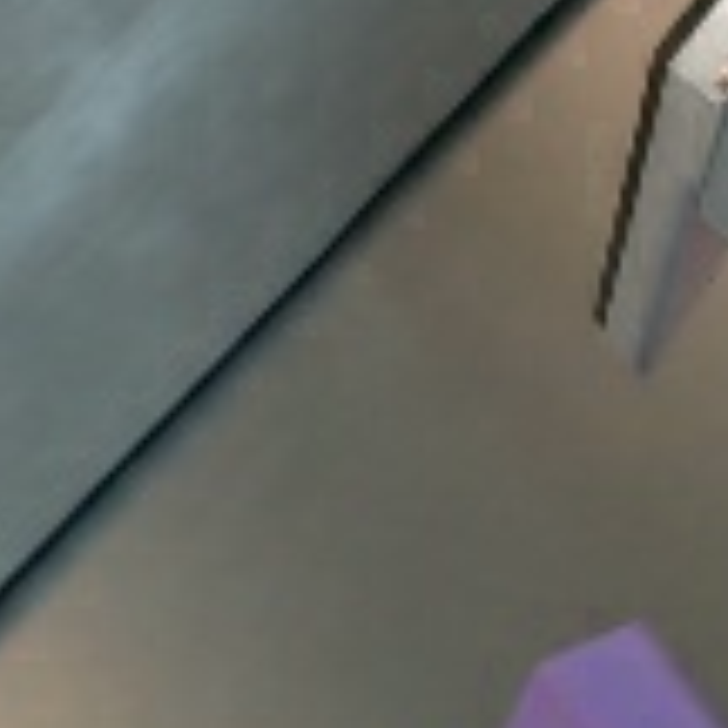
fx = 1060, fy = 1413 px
The surface at (711, 562) sits 27.6 cm from the camera.
The surface at (724, 131) is at a depth of 10.8 cm.
Going straight from the surface at (724, 131) to the surface at (111, 569) covers 26.0 cm.
From where the picture was taken, the surface at (37, 562) is about 34.1 cm away.
By my estimate, the surface at (299, 138) is 34.0 cm from the camera.
